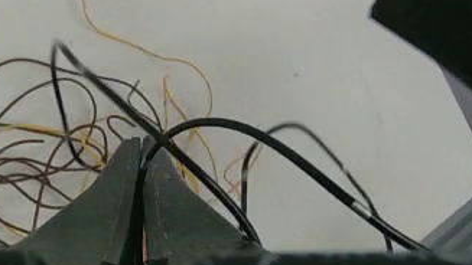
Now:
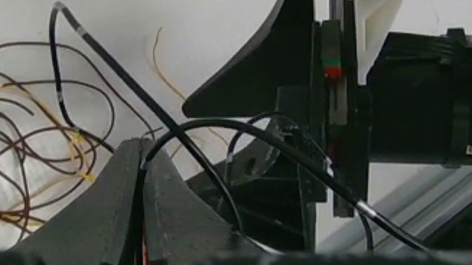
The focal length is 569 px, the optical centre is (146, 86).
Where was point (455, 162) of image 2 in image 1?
moved
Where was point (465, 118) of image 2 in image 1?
moved
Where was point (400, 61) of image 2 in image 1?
moved
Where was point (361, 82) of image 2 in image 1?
moved
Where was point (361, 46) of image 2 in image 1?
moved
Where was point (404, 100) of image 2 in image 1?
moved
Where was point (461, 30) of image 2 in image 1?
moved
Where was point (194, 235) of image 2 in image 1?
on the gripper
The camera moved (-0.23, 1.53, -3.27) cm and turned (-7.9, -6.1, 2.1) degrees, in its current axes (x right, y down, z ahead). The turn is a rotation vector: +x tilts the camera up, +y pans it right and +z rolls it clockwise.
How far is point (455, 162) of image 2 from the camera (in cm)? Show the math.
In image 1: it moved, so can't triangulate
Depth by eye ≈ 23.5 cm
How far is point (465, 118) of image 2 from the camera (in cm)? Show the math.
In image 1: it moved, so can't triangulate
Depth by eye ≈ 22.5 cm
